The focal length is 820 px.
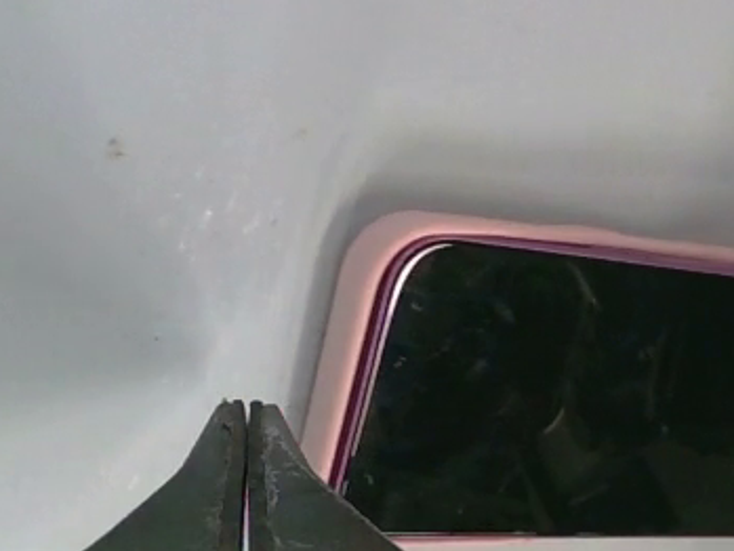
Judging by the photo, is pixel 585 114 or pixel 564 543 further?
pixel 564 543

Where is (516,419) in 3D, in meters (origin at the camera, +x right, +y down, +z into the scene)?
(0.031, 0.031, 0.181)

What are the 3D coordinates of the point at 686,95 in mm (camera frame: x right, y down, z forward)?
(72, -41, 202)

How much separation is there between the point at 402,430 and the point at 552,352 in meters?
0.037

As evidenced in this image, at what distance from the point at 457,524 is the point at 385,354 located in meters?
0.047

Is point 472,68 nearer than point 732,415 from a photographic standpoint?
Yes

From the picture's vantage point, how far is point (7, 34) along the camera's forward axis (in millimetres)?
127

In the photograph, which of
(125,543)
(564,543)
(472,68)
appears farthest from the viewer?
(564,543)

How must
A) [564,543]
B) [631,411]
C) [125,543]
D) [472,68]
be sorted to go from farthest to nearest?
[564,543]
[631,411]
[472,68]
[125,543]

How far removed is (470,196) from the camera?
7.10 inches

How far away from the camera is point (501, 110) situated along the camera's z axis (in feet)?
0.584

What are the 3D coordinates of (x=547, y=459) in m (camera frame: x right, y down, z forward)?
(0.040, 0.041, 0.189)

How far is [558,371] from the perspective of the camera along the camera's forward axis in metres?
0.183

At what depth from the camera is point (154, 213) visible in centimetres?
14.7

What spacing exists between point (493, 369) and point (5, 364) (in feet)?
0.317

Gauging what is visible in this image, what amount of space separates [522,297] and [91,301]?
86mm

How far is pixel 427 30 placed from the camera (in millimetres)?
164

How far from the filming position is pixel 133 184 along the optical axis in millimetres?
144

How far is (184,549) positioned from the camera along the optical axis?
8.0 cm

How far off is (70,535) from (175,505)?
76 mm

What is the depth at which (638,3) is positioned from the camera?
0.188 metres

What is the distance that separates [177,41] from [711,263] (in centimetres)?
13.1

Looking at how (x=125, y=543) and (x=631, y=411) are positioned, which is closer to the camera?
(x=125, y=543)
